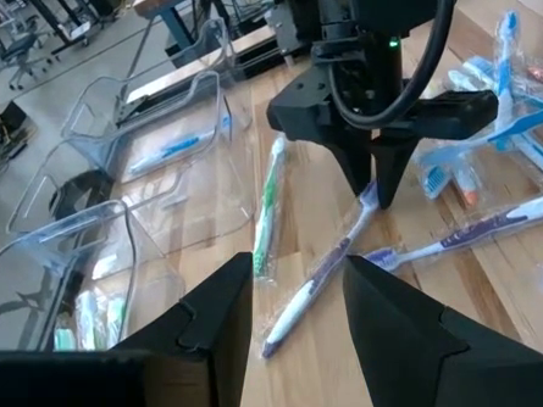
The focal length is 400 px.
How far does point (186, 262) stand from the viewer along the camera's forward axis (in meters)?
0.42

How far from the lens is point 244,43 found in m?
0.74

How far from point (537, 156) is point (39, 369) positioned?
368 millimetres

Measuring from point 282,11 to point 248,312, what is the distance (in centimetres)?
70.8

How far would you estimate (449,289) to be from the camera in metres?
0.28

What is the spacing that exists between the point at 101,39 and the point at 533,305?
18.752 feet

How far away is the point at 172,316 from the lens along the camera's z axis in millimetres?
69

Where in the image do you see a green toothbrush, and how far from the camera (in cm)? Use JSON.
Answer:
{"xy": [265, 213], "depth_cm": 40.1}

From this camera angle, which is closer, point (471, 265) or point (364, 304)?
point (364, 304)

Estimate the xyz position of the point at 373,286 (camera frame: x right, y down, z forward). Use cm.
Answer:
(2.2, 1.8, 8.3)

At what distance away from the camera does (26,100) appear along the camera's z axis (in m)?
4.64

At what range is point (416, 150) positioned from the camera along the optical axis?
0.38 m

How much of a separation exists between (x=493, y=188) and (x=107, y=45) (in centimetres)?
522.1

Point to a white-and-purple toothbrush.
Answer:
[342, 251]

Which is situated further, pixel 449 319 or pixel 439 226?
pixel 439 226

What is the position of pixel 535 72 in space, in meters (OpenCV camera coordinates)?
(0.249, -0.124, 0.376)

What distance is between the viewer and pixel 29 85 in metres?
4.93

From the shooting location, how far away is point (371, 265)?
9.8cm

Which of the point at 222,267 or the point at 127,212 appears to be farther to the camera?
the point at 127,212
